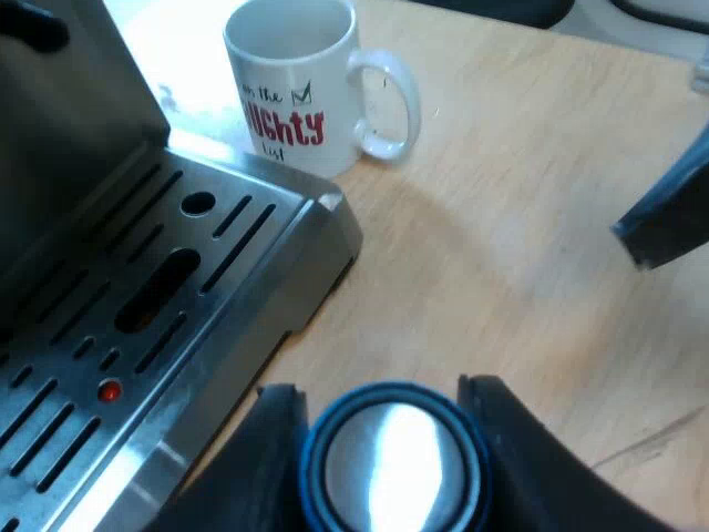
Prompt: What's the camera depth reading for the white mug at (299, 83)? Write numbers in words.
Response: thirty-nine centimetres

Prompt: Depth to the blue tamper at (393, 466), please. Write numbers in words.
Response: nine centimetres

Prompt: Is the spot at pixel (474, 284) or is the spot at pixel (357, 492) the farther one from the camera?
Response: the spot at pixel (474, 284)

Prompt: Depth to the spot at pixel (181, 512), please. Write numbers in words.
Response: eight centimetres

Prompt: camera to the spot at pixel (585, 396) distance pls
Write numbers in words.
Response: thirty-four centimetres

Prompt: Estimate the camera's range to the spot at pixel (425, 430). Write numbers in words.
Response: nine centimetres

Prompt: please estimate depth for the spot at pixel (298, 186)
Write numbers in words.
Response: thirty-seven centimetres

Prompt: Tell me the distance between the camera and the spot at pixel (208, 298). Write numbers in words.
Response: thirty-three centimetres

